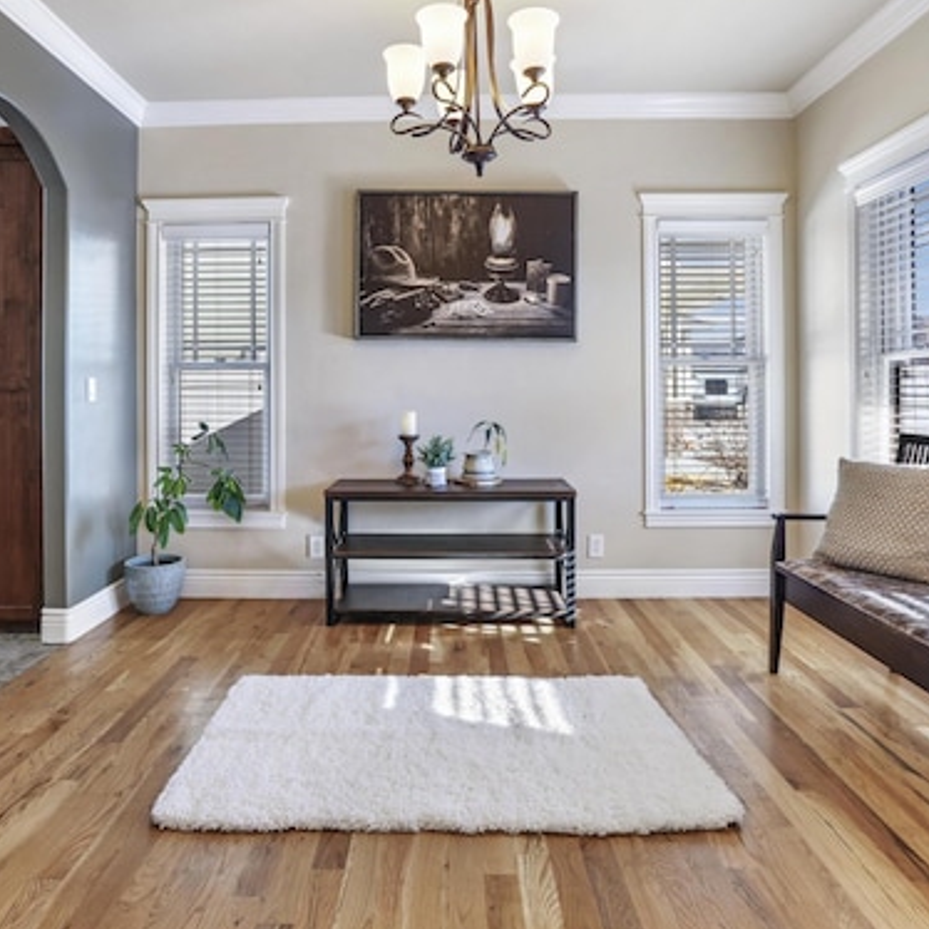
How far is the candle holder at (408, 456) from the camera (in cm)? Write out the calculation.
Edges: (409, 434), (408, 486)
Physical size ≈ 27.0 cm
Size in pixels = √((409 - 408)² + (486 - 434)²) = 52 px
Focal length ≈ 720 px
Distance = focal length × physical size / size in pixels = 720 × 27.0 / 52 = 373.8 cm
